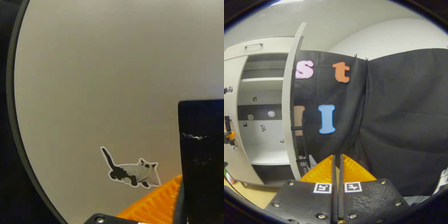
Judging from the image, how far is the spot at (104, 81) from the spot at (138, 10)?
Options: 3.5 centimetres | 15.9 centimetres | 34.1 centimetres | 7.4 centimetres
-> 7.4 centimetres
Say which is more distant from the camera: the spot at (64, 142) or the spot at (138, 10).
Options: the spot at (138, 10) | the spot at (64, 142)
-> the spot at (64, 142)
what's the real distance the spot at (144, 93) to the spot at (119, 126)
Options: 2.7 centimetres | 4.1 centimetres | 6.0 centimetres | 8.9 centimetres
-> 4.1 centimetres
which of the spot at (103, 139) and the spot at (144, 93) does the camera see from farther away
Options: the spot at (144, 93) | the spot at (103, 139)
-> the spot at (103, 139)
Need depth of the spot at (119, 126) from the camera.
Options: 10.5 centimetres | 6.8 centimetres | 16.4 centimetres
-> 16.4 centimetres
